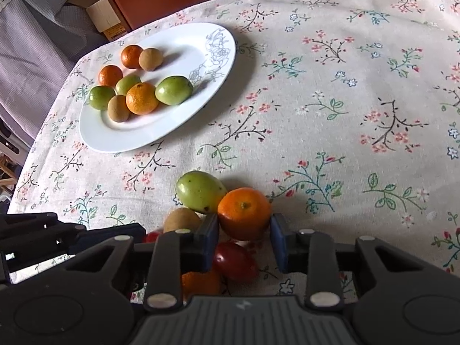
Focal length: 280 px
1. Between the green fruit at (175, 89) and the orange at (245, 210), which is at greater depth? Tell me briefly.
The green fruit, it's more distant.
2. Quick check: width of the orange at (245, 210)? Tell me briefly.
The orange at (245, 210): about 2.8 cm.
3. How far back from the lens is the white plate? Tell me briefly.
Approximately 31.0 cm.
